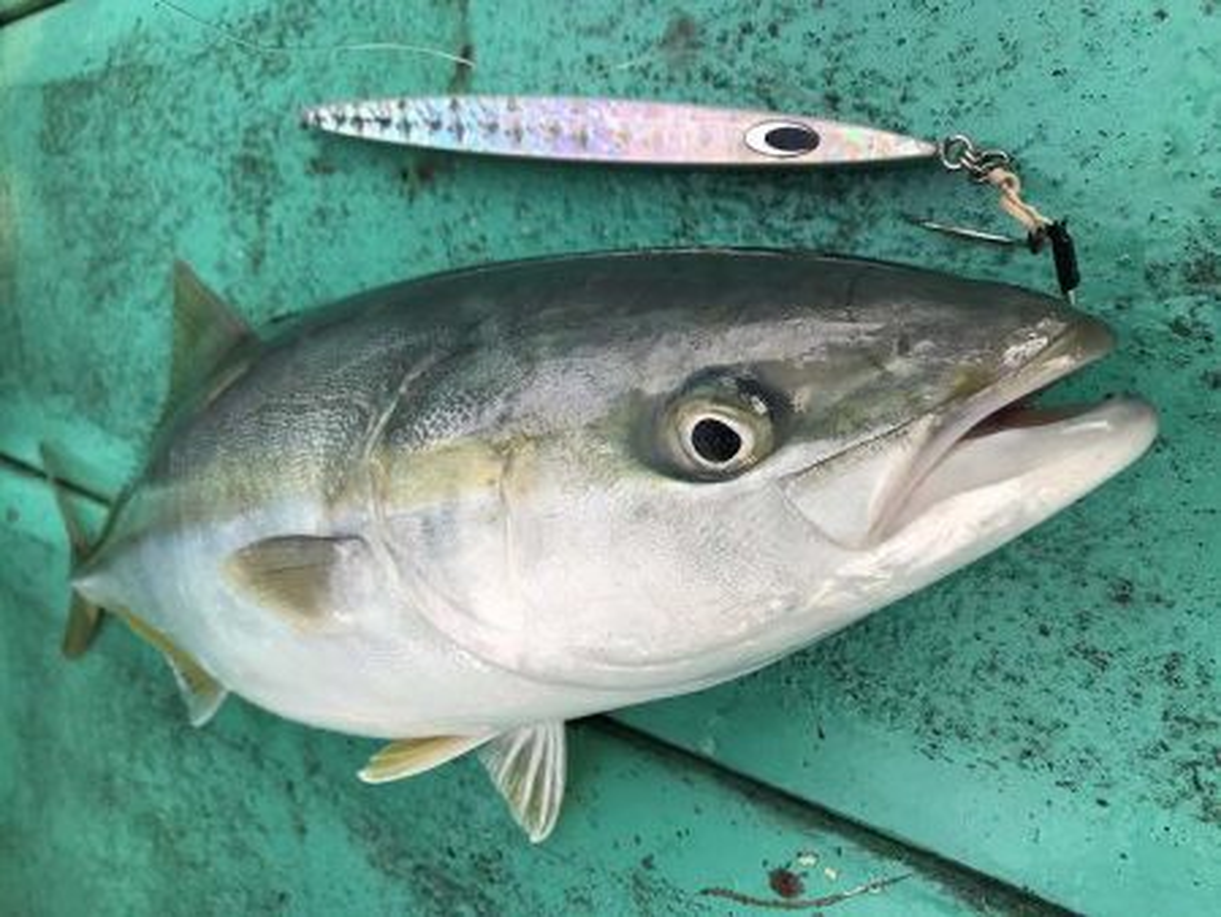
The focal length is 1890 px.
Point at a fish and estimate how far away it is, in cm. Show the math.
Pixel: (579, 486)
Edge pixels: (74, 584), (1132, 397)
Apparent span = sqrt((1132 - 74)**2 + (584 - 397)**2) = 1074 px
True span ~ 38.0 cm
Depth = focal length * true span / apparent span = 1890 * 38.0 / 1074 = 66.9 cm
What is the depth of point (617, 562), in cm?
65.3
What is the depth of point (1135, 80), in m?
0.722
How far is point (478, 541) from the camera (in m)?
0.674
